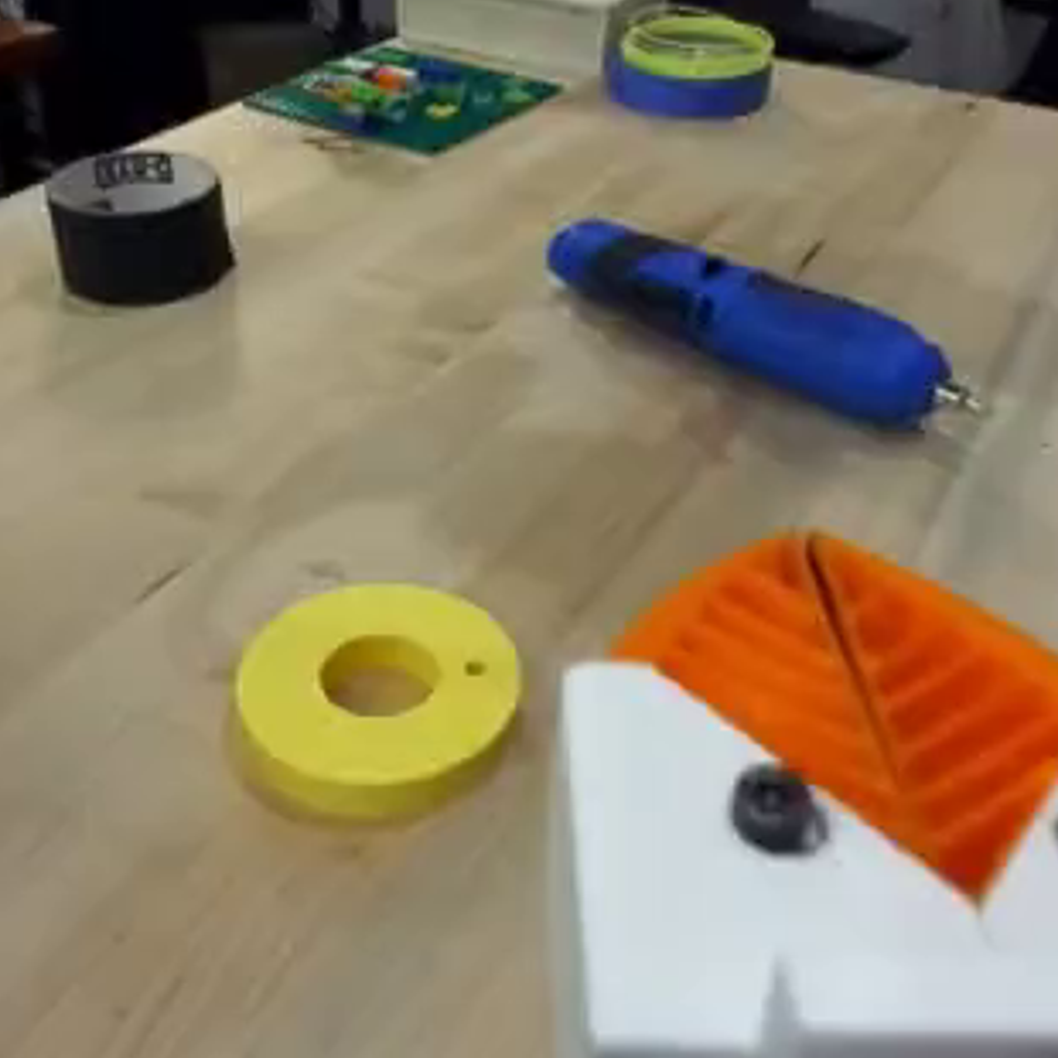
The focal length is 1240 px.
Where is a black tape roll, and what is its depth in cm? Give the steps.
Location: (131, 203)
Opposite edges: (58, 242), (223, 212)
Apparent size = sqrt((223 - 58)^2 + (242 - 212)^2) = 168 px
Real size: about 8.0 cm
Depth = focal length * real size / apparent size = 1240 * 8.0 / 168 = 59.0 cm
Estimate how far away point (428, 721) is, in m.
0.371
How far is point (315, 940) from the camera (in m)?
0.328
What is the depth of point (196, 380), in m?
0.561
